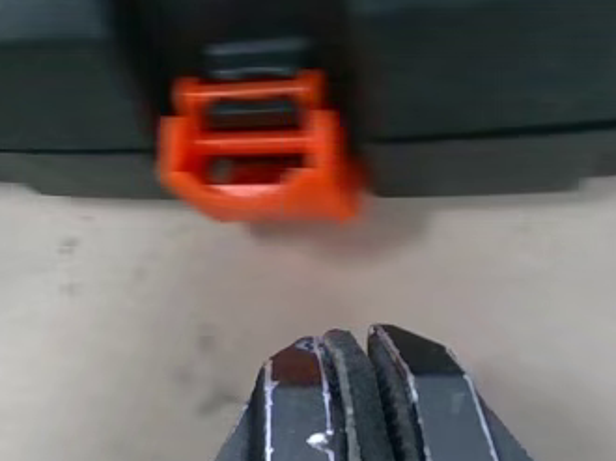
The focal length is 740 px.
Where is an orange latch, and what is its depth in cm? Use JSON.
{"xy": [239, 172], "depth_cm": 12.3}
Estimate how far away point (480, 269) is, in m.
0.134
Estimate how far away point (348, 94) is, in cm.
11.8
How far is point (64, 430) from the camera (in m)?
0.151
